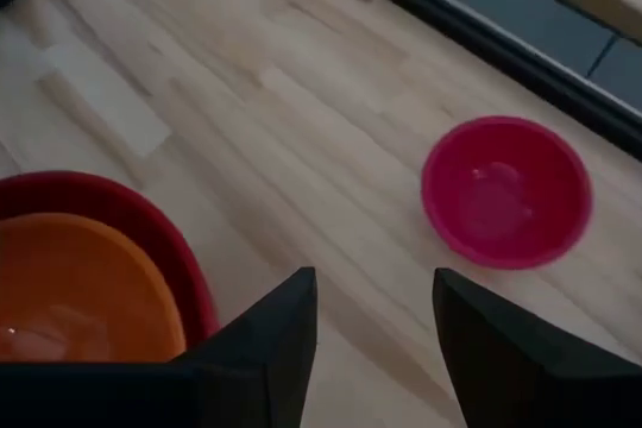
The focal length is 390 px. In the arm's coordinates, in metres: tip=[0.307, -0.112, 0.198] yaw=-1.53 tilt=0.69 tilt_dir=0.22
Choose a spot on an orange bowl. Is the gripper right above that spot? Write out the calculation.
Orange bowl: at (80, 307)
Where the gripper would land: (390, 321)
Offset right in the picture: about -0.221 m
Offset up in the picture: about 0.006 m
Picture right, in the arm's axes = (cos(yaw), sin(yaw)) = (cos(-1.53), sin(-1.53)) = (0.041, -0.999)
Picture up, in the arm's axes = (-sin(yaw), cos(yaw)) = (0.999, 0.041)
Move = offset right * picture right + offset up * picture up = -0.221 * (0.041, -0.999) + 0.006 * (0.999, 0.041) = (-0.003, 0.221) m
Target = tip + move = (0.307, -0.112) + (-0.003, 0.221) = (0.304, 0.109) m
Length of the move = sqrt((-0.003)^2 + 0.221^2) = 0.221 m
Lined up (within 0.02 m)? 0.221 >= 0.02, so no
